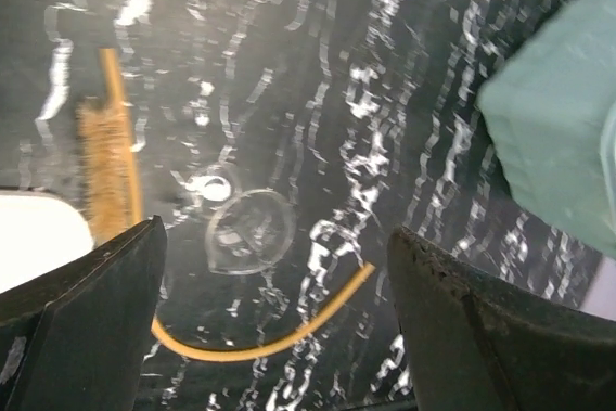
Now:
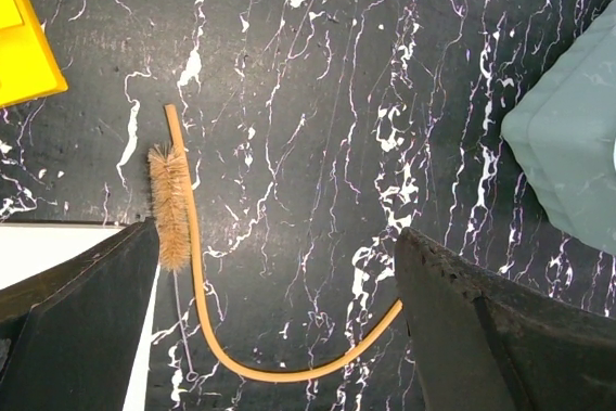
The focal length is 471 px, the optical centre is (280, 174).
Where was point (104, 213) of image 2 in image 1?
[21, 177]
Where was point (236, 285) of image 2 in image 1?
[183, 261]
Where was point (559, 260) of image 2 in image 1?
[517, 238]
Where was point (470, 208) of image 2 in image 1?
[436, 182]
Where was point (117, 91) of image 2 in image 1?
[38, 26]
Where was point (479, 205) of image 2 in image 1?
[448, 180]
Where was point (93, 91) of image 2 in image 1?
[6, 24]
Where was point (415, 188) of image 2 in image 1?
[385, 159]
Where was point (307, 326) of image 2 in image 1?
[258, 303]
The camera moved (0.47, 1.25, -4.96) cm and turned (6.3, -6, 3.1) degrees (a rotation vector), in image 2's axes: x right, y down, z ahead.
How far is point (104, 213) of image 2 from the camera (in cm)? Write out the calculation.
In image 1: (21, 177)
Lens distortion: small
Without the rotation = (21, 177) rotated by (-6.3, 6, -3.1) degrees = (82, 240)
Parallax in y = 240 − 213 = 27 px
Pixels from centre = 240 − 174 = 66 px
Depth = (focal length × move down − pixels from centre × move ahead) ÷ parallax = (471 × 1.25 − 66 × (-4.96)) ÷ 27 = (588.75 − (-327.36)) ÷ 27 = 916.11 ÷ 27 = 33.9 cm
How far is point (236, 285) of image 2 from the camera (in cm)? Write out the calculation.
In image 1: (183, 261)
Lens distortion: small
Without the rotation = (183, 261) rotated by (-6.3, 6, -3.1) degrees = (238, 318)
Parallax in y = 318 − 285 = 33 px
Pixels from centre = 318 − 174 = 144 px
Depth = (focal length × move down − pixels from centre × move ahead) ÷ parallax = (471 × 1.25 − 144 × (-4.96)) ÷ 33 = (588.75 − (-714.24)) ÷ 33 = 1302.99 ÷ 33 = 39.5 cm
